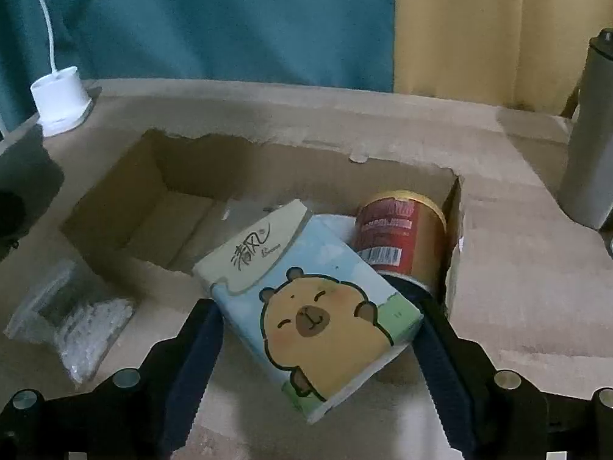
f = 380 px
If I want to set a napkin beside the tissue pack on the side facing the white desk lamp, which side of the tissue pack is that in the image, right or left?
left
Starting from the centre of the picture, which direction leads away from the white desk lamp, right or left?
right
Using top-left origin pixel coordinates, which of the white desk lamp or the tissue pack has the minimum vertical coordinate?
the white desk lamp
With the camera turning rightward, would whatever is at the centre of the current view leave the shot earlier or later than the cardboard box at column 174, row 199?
later
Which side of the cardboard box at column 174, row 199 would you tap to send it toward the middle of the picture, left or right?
left
